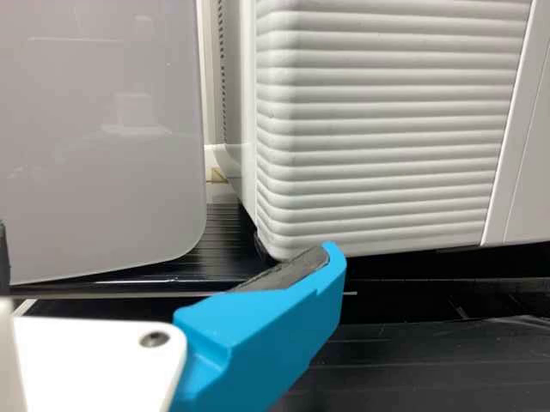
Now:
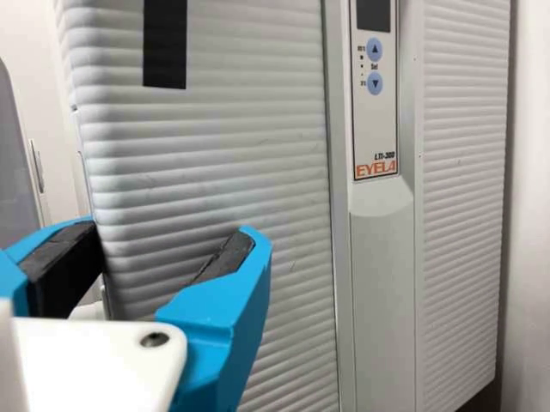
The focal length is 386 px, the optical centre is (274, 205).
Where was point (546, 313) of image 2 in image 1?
out of view
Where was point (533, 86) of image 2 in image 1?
out of view
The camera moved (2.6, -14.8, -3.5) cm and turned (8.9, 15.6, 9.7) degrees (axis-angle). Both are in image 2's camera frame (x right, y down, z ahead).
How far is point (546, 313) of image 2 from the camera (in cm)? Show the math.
Match in image 1: out of view, so can't triangulate
Depth by eye ≈ 23.4 cm
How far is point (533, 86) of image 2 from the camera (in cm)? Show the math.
Match in image 1: out of view, so can't triangulate
Depth by eye ≈ 21.6 cm
